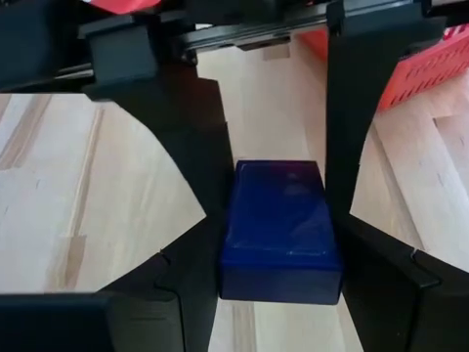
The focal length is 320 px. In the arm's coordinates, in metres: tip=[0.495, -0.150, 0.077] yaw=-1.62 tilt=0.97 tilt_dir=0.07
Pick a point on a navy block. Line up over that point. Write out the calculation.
Navy block: at (282, 227)
Spot straight below the gripper: (283, 227)
Error right in the image ≈ 0.000 m
Error up in the image ≈ -0.005 m
Image right, in the arm's axes = (cos(yaw), sin(yaw)) = (cos(-1.62), sin(-1.62)) = (-0.049, -0.999)
Image up, in the arm's axes = (-sin(yaw), cos(yaw)) = (0.999, -0.049)
Move = error right · image right + error up · image up = 0.000 · (-0.049, -0.999) + (-0.005) · (0.999, -0.049) = (-0.005, 0.000) m
Target = tip + move = (0.495, -0.150) + (-0.005, 0.000) = (0.490, -0.150) m
Length of the move = √((-0.005)² + 0.000²) = 0.005 m
Lined up to begin with (within 0.02 m)? 0.005 < 0.02, so yes
